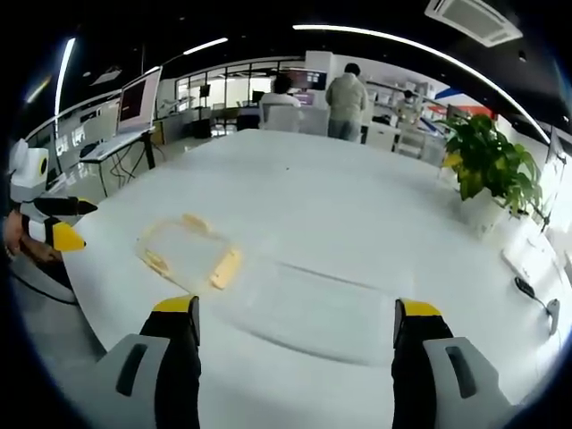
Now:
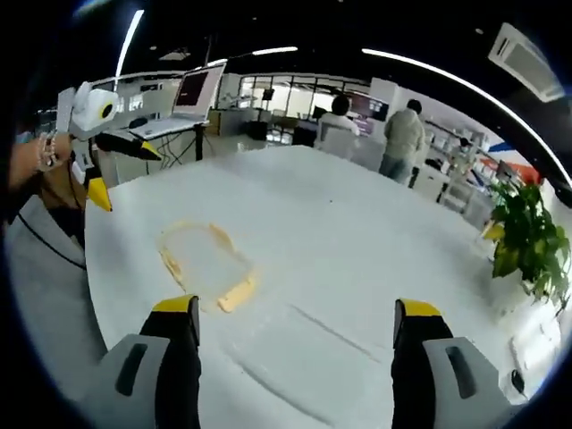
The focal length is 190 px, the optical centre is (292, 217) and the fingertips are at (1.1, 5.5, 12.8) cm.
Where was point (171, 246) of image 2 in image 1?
[151, 247]
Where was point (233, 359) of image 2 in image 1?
[238, 327]
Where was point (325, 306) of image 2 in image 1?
[311, 255]
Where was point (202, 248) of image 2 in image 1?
[180, 239]
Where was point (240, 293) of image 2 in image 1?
[228, 267]
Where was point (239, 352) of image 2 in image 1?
[243, 320]
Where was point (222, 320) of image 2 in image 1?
[219, 296]
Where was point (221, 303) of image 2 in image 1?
[213, 281]
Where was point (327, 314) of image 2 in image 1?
[315, 261]
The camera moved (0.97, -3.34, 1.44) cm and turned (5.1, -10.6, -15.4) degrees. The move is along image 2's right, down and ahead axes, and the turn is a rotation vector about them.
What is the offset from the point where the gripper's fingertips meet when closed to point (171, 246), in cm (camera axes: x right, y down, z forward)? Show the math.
Match in image 1: (151, 247)
Lens distortion: too large to triangulate
Estimated depth ≈ 27.5 cm
Right of the camera ≈ -21.0 cm
Down from the camera ≈ 4.9 cm
Offset = (right, down, depth) − fingertips = (-21.0, 4.9, 27.5) − (1.1, 5.5, 12.8) = (-22.1, -0.6, 14.7) cm
Would the fingertips close on that exact spot? no
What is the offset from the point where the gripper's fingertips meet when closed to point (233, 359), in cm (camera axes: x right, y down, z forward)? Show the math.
Match in image 1: (238, 327)
Lens distortion: too large to triangulate
Estimated depth ≈ 15.8 cm
Right of the camera ≈ -6.5 cm
Down from the camera ≈ 15.7 cm
Offset = (right, down, depth) − fingertips = (-6.5, 15.7, 15.8) − (1.1, 5.5, 12.8) = (-7.6, 10.2, 3.0) cm
Would the fingertips close on that exact spot? no
